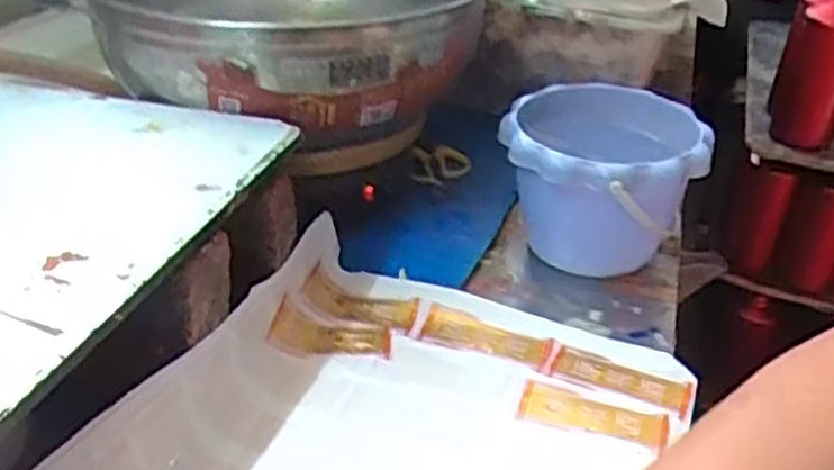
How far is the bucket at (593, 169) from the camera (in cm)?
68.4
